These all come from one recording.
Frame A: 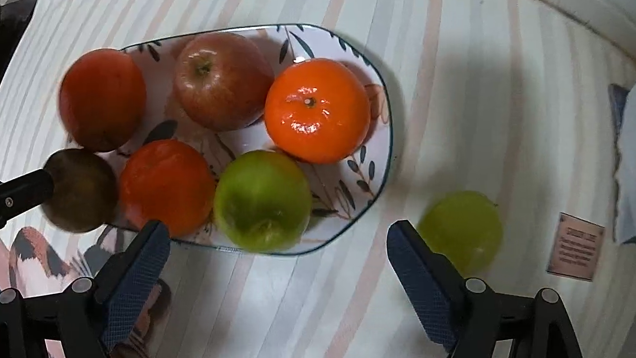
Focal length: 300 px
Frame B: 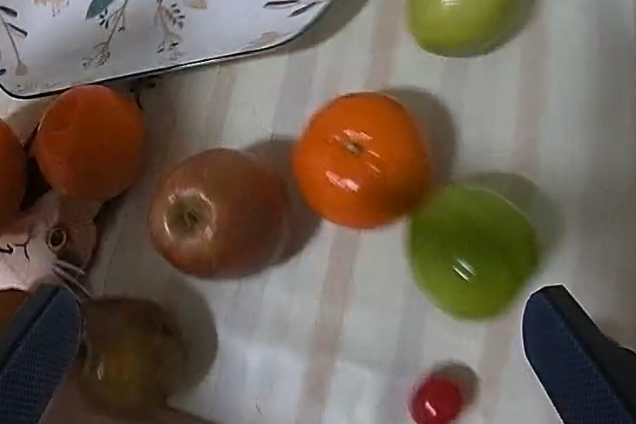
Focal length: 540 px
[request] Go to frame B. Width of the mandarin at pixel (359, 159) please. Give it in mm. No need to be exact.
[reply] 59mm
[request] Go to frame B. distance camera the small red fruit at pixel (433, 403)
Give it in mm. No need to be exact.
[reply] 212mm
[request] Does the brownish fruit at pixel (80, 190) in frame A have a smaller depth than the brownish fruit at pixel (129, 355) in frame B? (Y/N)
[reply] Y
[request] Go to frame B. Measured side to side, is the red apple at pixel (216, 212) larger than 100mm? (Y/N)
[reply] N
